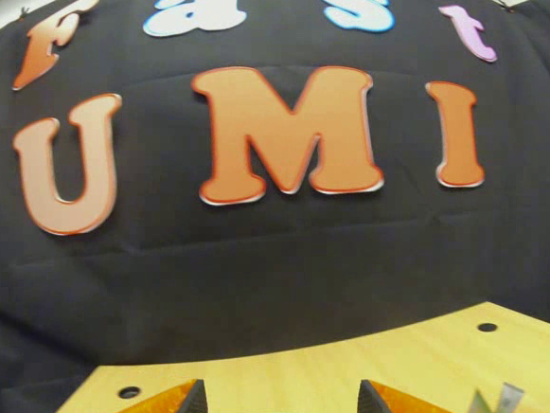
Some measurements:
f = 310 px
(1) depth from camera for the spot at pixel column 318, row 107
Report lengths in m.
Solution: about 0.612 metres
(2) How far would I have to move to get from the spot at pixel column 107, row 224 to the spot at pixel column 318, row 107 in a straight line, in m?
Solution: about 0.524 metres
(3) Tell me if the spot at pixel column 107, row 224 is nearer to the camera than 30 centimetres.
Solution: nope
